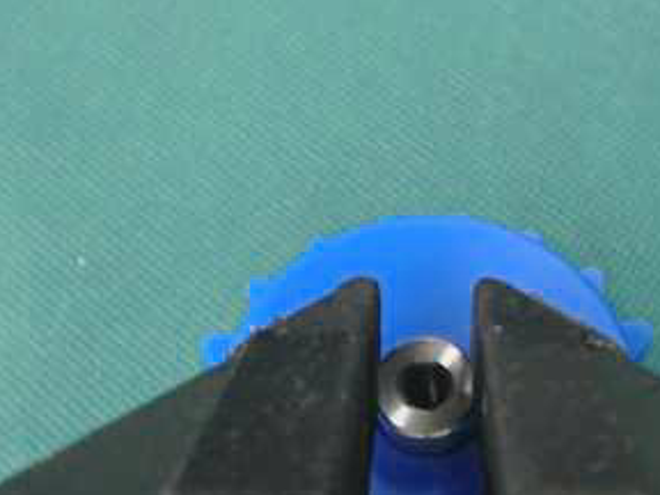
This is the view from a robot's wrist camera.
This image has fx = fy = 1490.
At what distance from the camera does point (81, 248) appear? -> 232 millimeters
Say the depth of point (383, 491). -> 165 millimeters
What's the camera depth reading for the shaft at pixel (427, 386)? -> 163 millimeters
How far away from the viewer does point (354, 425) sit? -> 122 millimeters
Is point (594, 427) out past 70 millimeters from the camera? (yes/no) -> yes
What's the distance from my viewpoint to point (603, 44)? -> 244 millimeters
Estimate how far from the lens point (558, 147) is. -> 235 millimeters
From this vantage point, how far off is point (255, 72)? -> 245 millimeters
